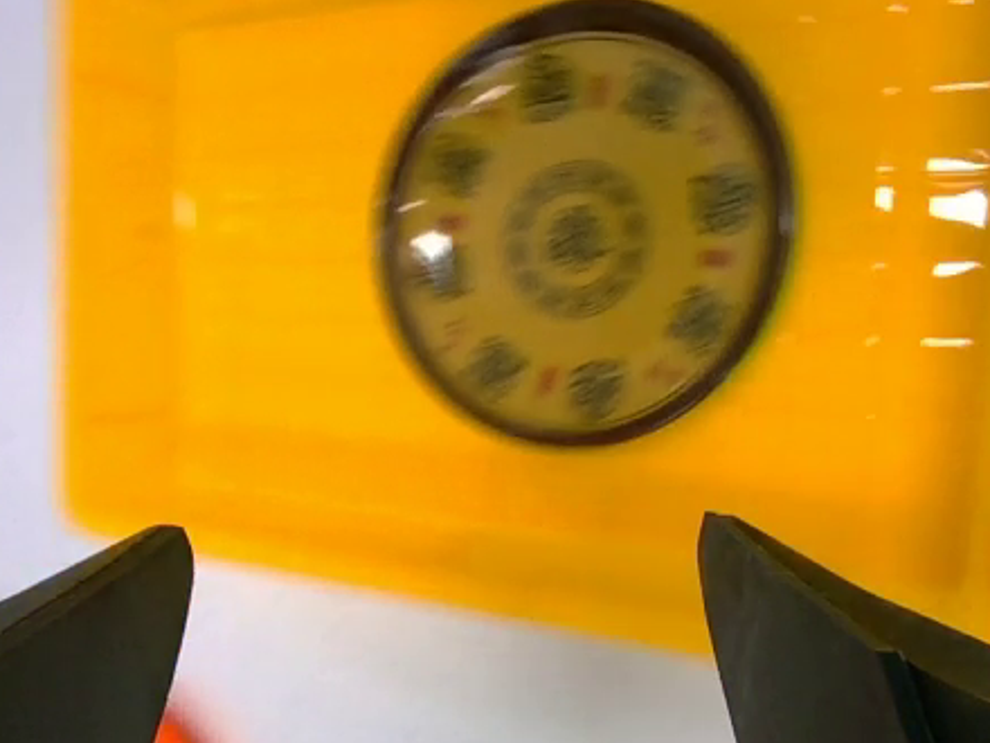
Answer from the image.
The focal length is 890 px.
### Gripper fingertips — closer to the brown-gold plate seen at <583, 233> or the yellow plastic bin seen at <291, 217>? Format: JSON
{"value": "brown-gold plate"}

